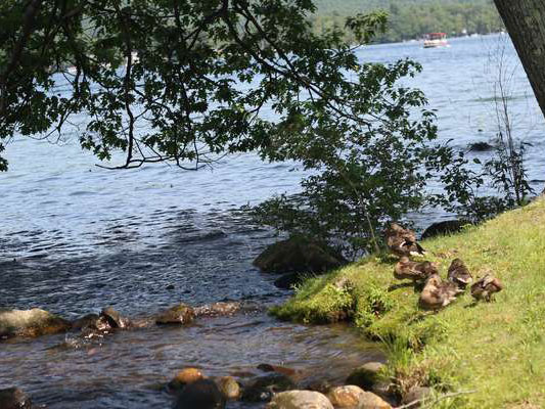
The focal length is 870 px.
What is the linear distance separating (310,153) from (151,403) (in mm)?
5129

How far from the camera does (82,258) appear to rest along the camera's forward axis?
54.9 feet

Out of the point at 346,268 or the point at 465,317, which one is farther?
the point at 346,268

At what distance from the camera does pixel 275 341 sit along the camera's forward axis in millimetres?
9454

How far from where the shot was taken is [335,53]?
14.1m

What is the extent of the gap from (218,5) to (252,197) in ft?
27.5

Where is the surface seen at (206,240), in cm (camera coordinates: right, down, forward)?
(-132, 72, 1732)

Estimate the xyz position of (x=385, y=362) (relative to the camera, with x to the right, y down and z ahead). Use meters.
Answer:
(1.03, 1.43, 7.87)

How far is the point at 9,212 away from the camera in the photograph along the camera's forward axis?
2350 centimetres

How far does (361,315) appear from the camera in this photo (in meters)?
9.15

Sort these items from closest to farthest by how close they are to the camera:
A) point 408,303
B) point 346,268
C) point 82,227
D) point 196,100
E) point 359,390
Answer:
point 359,390 → point 408,303 → point 346,268 → point 196,100 → point 82,227

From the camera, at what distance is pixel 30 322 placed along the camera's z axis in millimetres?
10942

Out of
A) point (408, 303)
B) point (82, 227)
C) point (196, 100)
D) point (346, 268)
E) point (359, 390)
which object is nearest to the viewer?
point (359, 390)

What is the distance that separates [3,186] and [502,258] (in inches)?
882

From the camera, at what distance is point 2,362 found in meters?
9.76

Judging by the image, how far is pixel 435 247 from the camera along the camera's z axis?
9.83 meters

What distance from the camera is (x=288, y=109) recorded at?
43.8 ft

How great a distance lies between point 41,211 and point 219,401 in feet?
54.9

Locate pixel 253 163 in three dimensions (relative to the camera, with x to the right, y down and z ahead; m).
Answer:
(-0.65, -1.38, 29.05)

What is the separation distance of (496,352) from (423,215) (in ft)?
36.0

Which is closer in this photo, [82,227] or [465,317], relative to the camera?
[465,317]

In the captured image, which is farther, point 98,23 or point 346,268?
point 98,23

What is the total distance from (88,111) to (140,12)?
6.18ft
